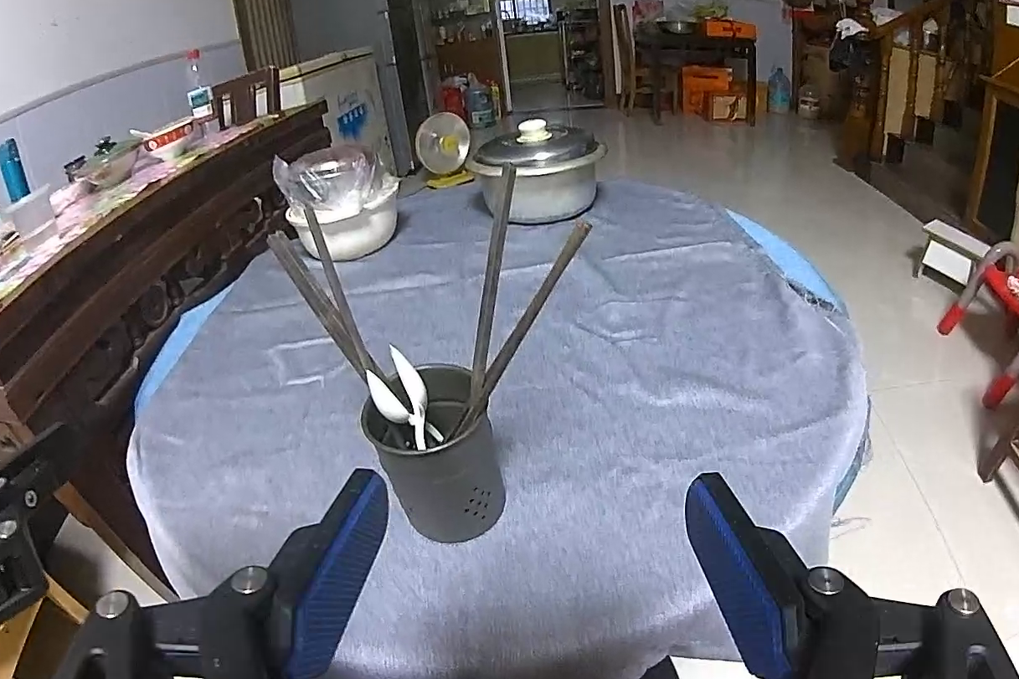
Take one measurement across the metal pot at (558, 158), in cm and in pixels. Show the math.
Actual size ≈ 20.0 cm
Opposite edges: (485, 202), (600, 142)
Apparent size = √((600 − 485)² + (202 − 142)²) = 130 px
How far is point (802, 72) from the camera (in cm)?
404.9
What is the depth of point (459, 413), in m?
0.35
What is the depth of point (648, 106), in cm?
430.4
